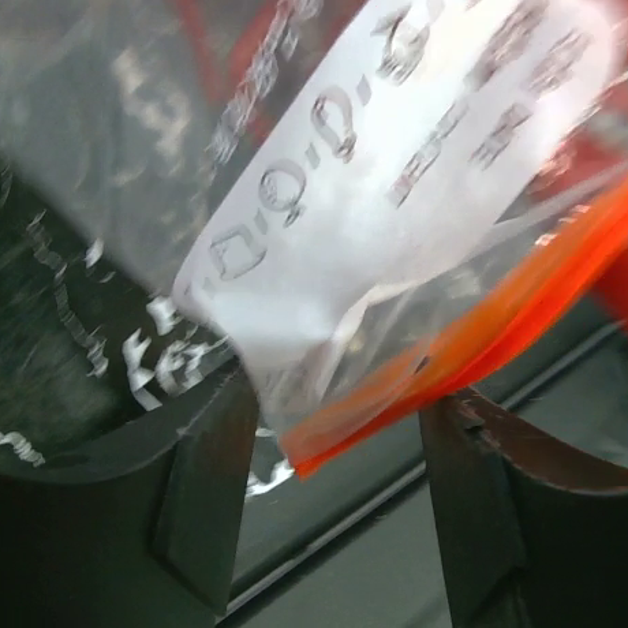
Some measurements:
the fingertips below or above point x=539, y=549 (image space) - Above.
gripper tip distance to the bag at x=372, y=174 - 6.4 centimetres.
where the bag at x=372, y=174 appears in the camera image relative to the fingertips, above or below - Above.
